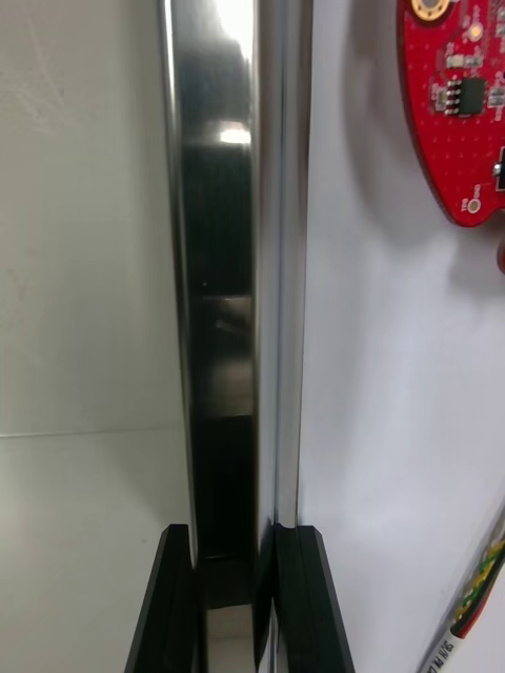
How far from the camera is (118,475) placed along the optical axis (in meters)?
0.106

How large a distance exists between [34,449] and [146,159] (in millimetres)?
74

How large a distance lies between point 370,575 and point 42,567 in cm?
9.9

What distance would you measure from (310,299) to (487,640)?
13.3cm

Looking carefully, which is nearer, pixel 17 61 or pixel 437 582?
pixel 17 61

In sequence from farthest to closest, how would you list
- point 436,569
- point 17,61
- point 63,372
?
point 436,569, point 63,372, point 17,61

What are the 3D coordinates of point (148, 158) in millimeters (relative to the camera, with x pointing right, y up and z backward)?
(-19, 36, -83)

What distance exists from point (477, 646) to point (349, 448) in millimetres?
90

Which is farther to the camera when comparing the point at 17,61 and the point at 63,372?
the point at 63,372

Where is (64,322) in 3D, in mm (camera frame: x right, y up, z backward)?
(-40, 3, -92)

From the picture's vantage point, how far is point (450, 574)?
13.0cm

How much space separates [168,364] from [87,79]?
0.060 metres

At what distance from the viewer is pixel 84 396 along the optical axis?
0.098m

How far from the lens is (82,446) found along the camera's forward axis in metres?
0.103

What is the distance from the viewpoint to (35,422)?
0.100 meters

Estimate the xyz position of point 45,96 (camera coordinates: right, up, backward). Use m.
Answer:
(-0.038, 0.046, -0.078)

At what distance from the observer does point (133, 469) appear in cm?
10.5

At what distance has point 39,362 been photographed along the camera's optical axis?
0.095 meters

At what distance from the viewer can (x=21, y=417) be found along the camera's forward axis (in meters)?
0.099

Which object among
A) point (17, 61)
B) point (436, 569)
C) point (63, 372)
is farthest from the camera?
point (436, 569)

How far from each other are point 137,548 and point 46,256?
3.19 inches

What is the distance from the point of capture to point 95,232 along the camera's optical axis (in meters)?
0.086

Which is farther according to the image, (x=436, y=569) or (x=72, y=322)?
(x=436, y=569)
